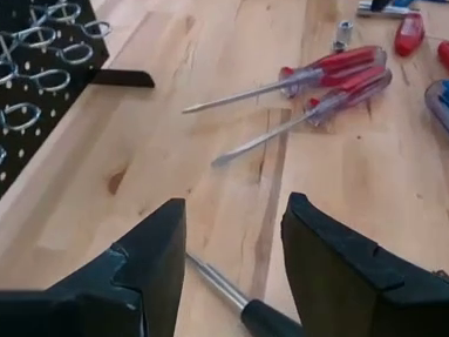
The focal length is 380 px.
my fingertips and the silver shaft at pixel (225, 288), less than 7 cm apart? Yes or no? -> no
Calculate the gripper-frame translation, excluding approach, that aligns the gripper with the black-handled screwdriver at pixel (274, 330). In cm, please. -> right by 3 cm, then down by 11 cm
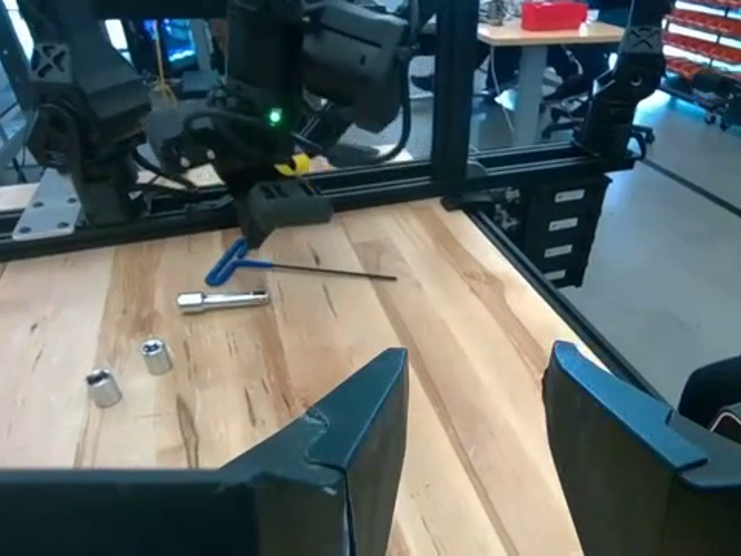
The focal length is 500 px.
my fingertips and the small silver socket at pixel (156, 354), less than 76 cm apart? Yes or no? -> yes
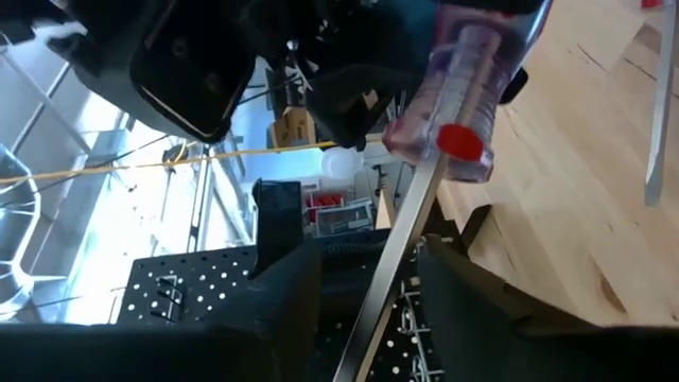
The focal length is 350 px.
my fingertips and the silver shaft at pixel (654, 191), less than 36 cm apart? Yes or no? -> yes
